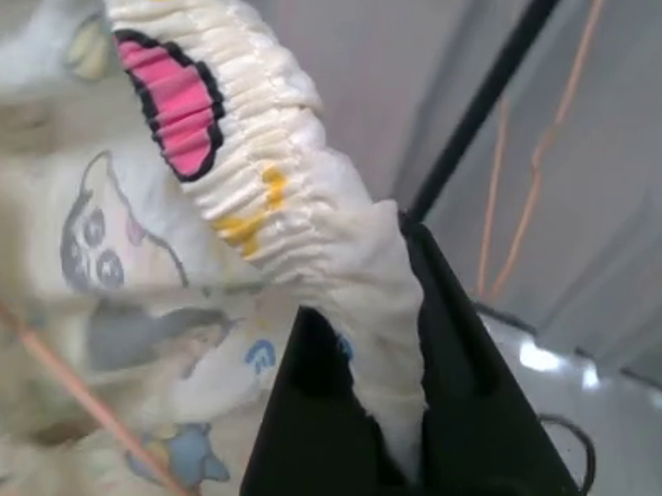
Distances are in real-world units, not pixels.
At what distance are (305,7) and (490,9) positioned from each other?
38.4cm

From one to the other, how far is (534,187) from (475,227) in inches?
7.08

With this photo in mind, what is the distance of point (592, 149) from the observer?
116.3 cm

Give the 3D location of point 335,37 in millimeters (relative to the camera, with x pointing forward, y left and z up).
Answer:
(1176, -7, 459)

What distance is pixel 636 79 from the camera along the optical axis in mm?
1049

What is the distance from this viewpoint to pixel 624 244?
128.9 centimetres

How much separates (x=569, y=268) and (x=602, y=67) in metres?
0.524

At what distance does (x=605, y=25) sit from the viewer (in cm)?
99.6

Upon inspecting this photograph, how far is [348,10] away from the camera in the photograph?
1.131 m

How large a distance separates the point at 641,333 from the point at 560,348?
0.206m

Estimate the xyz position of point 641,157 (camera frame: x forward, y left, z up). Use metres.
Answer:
(1.149, -0.654, 0.191)

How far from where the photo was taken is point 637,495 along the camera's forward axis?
4.561 feet

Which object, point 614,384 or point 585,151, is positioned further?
point 614,384

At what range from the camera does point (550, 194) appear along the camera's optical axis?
4.137 ft

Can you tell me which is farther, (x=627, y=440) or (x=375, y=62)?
(x=627, y=440)

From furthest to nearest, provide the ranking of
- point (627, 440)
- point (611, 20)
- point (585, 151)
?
point (627, 440) > point (585, 151) > point (611, 20)

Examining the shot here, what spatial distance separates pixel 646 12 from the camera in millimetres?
972

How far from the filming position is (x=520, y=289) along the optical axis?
146.9 cm

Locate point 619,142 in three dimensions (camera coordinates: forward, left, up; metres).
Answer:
(1.140, -0.603, 0.221)

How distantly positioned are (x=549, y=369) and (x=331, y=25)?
43.11 inches

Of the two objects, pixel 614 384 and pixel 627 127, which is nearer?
pixel 627 127

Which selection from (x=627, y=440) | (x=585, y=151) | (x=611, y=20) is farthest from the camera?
(x=627, y=440)

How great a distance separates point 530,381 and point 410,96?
84.0 cm
